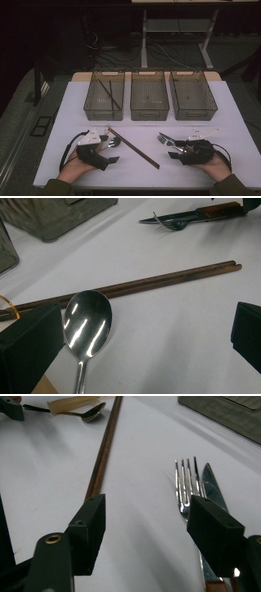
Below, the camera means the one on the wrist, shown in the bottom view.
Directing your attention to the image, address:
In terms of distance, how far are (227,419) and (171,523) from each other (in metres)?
0.139

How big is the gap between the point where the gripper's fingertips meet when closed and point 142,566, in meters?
0.056

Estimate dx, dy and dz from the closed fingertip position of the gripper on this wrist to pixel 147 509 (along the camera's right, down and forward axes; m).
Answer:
(0.007, 0.008, 0.053)

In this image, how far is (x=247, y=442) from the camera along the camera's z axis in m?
0.190

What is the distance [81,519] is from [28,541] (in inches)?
5.00

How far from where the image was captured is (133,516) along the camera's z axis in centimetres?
16.4

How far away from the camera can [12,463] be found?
0.792ft

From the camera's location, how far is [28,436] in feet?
0.896

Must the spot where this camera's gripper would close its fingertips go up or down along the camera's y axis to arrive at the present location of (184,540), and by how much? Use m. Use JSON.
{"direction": "down", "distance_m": 0.031}

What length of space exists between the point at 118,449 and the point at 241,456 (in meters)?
0.134

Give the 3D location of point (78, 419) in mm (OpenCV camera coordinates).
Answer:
(-81, -116, 275)

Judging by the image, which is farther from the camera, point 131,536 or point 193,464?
point 193,464

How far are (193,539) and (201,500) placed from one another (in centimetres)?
2.1

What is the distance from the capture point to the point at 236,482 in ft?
0.541

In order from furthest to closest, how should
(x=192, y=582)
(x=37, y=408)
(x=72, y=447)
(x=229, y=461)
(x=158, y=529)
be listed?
(x=37, y=408), (x=72, y=447), (x=229, y=461), (x=158, y=529), (x=192, y=582)

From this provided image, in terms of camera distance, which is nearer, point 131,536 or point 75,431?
point 131,536

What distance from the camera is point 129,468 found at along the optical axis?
199 mm

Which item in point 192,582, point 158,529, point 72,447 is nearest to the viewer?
point 192,582

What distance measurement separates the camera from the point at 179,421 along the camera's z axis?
0.229 m

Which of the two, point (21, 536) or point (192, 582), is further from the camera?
point (21, 536)

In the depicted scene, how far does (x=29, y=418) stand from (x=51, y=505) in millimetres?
204

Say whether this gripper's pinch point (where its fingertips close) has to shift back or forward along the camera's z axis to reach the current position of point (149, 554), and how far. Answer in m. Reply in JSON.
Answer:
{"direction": "forward", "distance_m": 0.030}

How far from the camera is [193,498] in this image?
93 mm

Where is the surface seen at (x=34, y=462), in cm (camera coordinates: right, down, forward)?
(-12.7, -4.2, 23.4)

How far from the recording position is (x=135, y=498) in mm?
175

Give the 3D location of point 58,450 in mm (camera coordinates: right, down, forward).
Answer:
(-98, -59, 240)

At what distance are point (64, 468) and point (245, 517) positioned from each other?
19.6 centimetres
